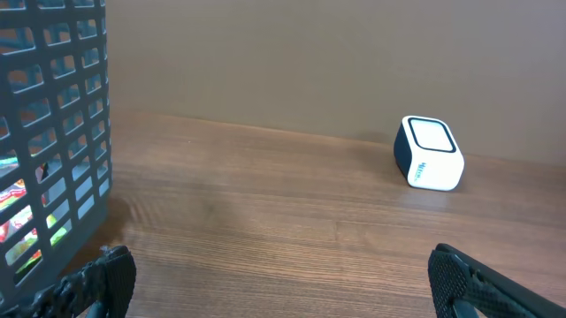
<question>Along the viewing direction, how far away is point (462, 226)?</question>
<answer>About 408 mm from the camera.</answer>
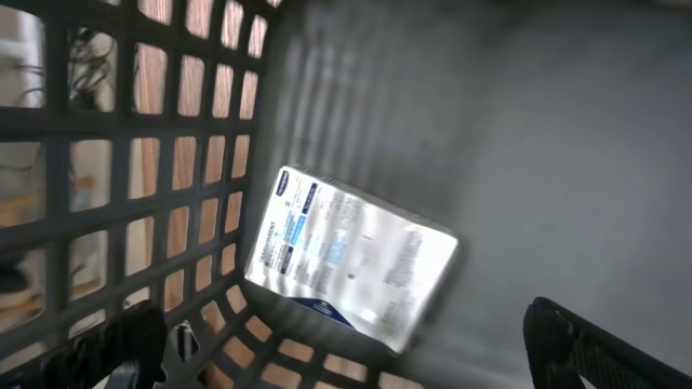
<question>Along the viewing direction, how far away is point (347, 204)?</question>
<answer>About 202 mm from the camera.</answer>
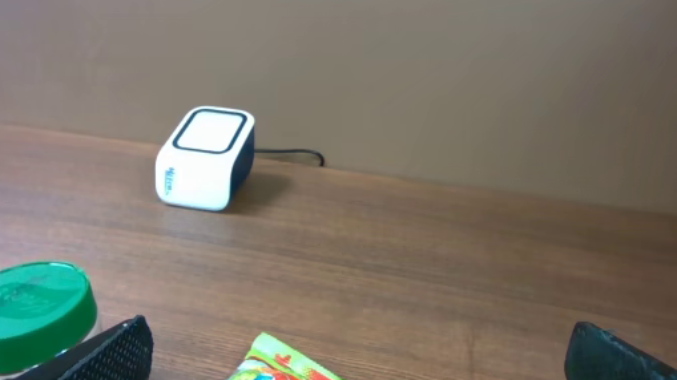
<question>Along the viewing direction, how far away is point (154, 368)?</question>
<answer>About 308 mm from the camera.</answer>
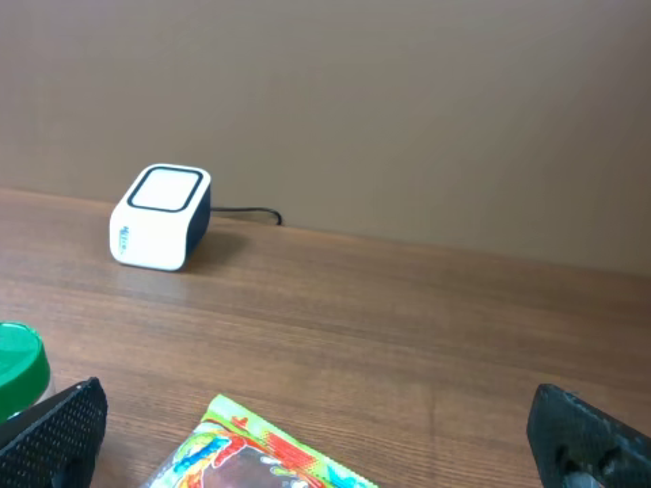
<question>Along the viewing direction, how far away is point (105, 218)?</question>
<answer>About 600 mm from the camera.</answer>
